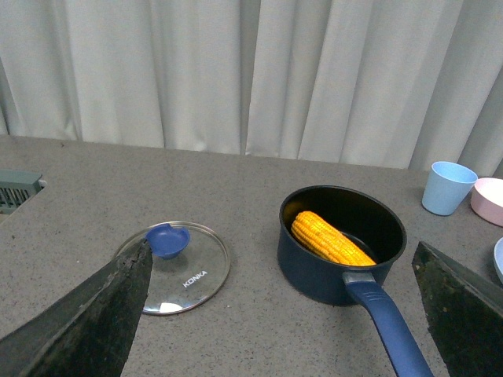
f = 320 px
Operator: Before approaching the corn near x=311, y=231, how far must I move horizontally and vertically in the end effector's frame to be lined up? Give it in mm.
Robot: Go 76 millimeters right and 203 millimeters down.
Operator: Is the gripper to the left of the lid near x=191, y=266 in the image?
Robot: no
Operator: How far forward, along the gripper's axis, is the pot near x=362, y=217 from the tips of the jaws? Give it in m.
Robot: Estimated 0.326 meters.
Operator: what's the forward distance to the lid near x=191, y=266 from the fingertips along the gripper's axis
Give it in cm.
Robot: 25.8 centimeters more.
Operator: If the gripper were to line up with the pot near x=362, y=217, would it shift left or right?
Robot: Right for the pot near x=362, y=217.
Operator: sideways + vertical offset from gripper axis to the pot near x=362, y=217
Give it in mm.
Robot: You'd move 164 millimeters right and 211 millimeters down.
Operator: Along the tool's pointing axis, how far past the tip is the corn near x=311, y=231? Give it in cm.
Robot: 28.2 centimeters or so.
